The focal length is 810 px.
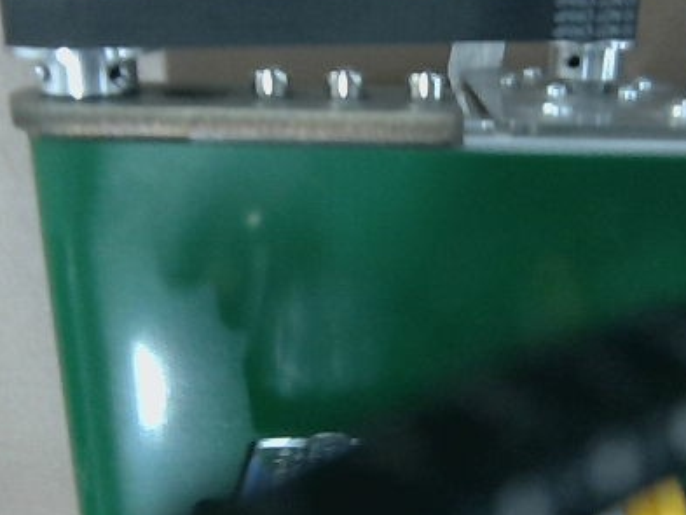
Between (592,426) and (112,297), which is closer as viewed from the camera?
(592,426)

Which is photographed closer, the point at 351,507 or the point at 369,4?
the point at 351,507

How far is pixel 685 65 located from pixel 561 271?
3.50 inches

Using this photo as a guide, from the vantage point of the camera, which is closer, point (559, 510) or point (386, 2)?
point (559, 510)

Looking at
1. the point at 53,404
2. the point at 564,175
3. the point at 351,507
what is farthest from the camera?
the point at 53,404

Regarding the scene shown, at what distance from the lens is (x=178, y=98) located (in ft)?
0.483

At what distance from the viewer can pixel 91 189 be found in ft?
0.488

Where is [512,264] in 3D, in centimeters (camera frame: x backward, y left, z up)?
(-15.3, -3.2, -0.1)

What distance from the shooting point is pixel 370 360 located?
0.531 feet

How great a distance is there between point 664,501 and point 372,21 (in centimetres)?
10.1

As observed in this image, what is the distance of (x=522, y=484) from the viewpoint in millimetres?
100

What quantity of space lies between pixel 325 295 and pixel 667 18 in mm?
120

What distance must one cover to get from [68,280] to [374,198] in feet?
0.198

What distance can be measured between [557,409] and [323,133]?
0.066 meters

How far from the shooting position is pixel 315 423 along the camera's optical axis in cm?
16.8

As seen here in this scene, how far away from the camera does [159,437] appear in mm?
170

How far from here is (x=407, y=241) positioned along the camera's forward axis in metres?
0.152

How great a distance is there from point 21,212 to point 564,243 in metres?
0.150

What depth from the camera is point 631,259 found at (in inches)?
6.01

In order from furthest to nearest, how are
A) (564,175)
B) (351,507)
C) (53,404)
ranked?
(53,404)
(564,175)
(351,507)

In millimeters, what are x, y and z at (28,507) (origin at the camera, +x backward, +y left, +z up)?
(-264, 99, -79)

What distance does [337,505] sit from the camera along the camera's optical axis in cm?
10.0

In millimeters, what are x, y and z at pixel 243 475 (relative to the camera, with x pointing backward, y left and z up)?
(-167, 20, -44)
